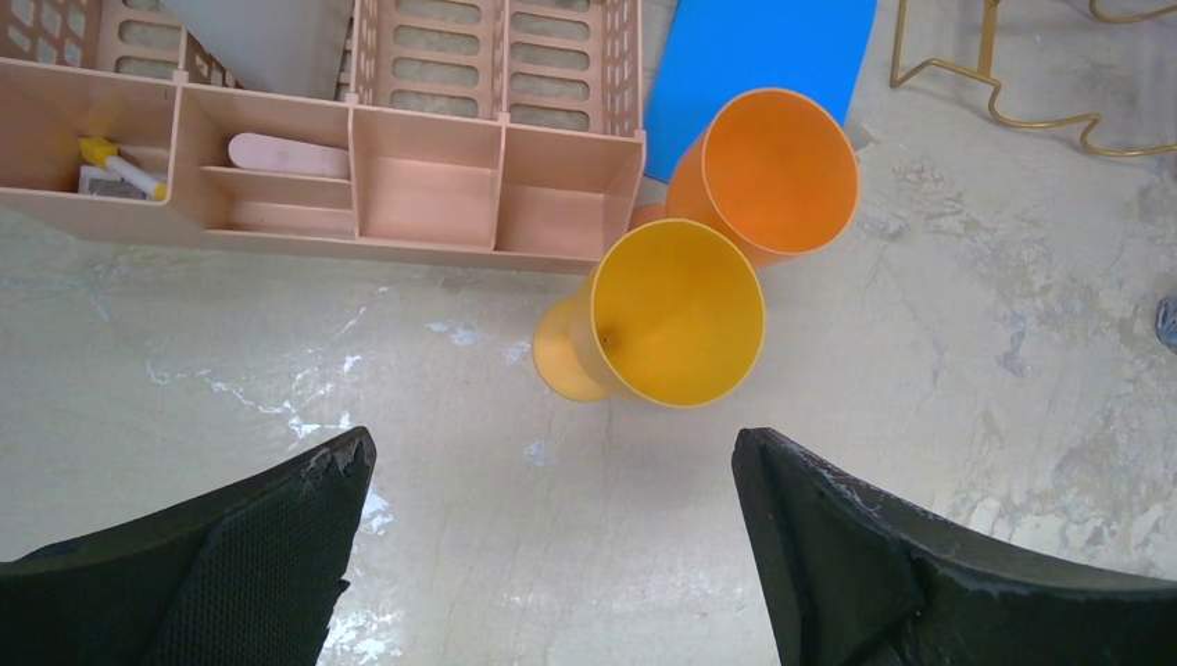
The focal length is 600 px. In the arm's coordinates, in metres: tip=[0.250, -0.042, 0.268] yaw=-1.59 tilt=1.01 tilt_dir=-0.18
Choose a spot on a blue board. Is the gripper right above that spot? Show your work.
Blue board: pixel (746, 45)
Spot straight below the gripper: (491, 435)
Offset right in the picture ≈ 0.187 m
Offset up in the picture ≈ 0.302 m
Picture right, in the arm's axes = (cos(yaw), sin(yaw)) = (cos(-1.59), sin(-1.59)) = (-0.019, -1.000)
Picture up, in the arm's axes = (-sin(yaw), cos(yaw)) = (1.000, -0.019)
Move = offset right × picture right + offset up × picture up = 0.187 × (-0.019, -1.000) + 0.302 × (1.000, -0.019) = (0.298, -0.193) m
New position = tip + move = (0.250, -0.042) + (0.298, -0.193) = (0.548, -0.235) m
Distance to move = √(0.298² + (-0.193)²) = 0.355 m
Lined up (within 0.02 m)? 0.355 ≥ 0.02, so no
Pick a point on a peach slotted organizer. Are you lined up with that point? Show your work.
Peach slotted organizer: pixel (451, 58)
Spot straight below the gripper: (491, 435)
Offset right in the picture ≈ -0.037 m
Offset up in the picture ≈ 0.258 m
Picture right, in the arm's axes = (cos(yaw), sin(yaw)) = (cos(-1.59), sin(-1.59)) = (-0.019, -1.000)
Picture up, in the arm's axes = (-sin(yaw), cos(yaw)) = (1.000, -0.019)
Move = offset right × picture right + offset up × picture up = -0.037 × (-0.019, -1.000) + 0.258 × (1.000, -0.019) = (0.259, 0.032) m
New position = tip + move = (0.250, -0.042) + (0.259, 0.032) = (0.509, -0.010) m
Distance to move = √(0.259² + 0.032²) = 0.261 m
Lined up (within 0.02 m)? 0.261 ≥ 0.02, so no
